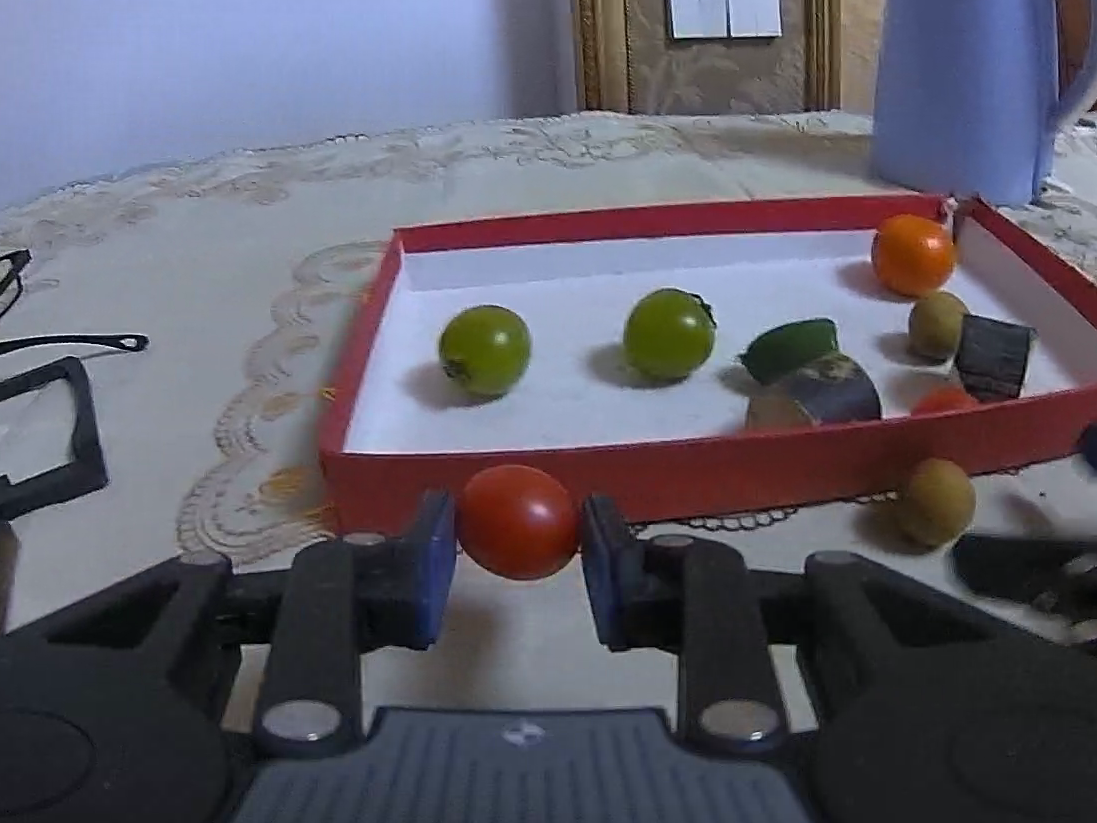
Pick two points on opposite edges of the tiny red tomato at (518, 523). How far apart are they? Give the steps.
Actual size ≈ 2.3 cm
Edge pixels: (518, 464), (518, 579)
Apparent size = 579 - 464 = 115 px
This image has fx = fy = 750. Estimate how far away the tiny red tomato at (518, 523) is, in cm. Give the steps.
Distance = focal length × actual size / apparent size = 750 × 2.3 / 115 = 15.0 cm
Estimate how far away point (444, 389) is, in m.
0.29
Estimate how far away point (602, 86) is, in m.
0.93
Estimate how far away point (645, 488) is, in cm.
20.9
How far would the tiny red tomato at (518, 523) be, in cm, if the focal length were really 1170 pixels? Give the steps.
Distance = focal length × actual size / apparent size = 1170 × 2.3 / 115 = 23.4 cm
